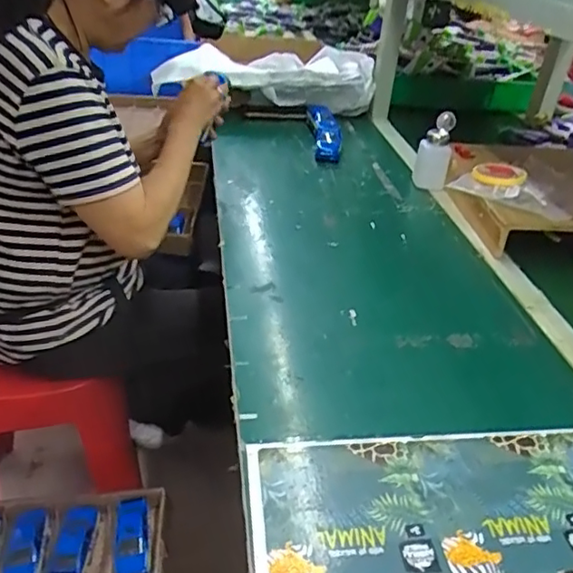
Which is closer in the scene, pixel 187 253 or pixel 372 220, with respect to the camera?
pixel 372 220

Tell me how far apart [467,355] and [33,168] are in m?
0.612

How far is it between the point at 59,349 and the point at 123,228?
255mm

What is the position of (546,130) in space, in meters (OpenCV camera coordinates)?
(0.613, -0.369, 1.378)

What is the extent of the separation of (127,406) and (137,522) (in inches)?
10.80

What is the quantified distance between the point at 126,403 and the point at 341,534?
0.749 metres

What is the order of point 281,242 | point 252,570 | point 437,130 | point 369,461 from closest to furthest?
point 252,570 < point 369,461 < point 281,242 < point 437,130

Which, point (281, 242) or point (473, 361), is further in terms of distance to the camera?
point (281, 242)

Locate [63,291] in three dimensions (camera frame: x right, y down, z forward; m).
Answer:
(-0.345, 0.008, 0.902)

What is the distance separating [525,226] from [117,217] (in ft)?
1.972

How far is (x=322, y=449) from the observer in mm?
567

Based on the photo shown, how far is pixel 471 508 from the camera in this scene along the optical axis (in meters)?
0.516

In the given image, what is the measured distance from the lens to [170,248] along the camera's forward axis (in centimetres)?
132.2

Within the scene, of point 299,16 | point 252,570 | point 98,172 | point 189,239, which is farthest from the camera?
point 299,16

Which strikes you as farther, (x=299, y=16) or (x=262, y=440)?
(x=299, y=16)

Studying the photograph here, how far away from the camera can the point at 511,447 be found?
0.578m

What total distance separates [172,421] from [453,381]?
2.436ft

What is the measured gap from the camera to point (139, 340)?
102.5cm

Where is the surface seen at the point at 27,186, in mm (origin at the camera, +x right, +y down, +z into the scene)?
(-364, -141, 820)

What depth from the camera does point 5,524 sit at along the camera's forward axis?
0.919 meters

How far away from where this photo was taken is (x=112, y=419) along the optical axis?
113.2 cm

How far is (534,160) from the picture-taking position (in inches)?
41.58

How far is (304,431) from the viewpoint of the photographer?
0.588 m
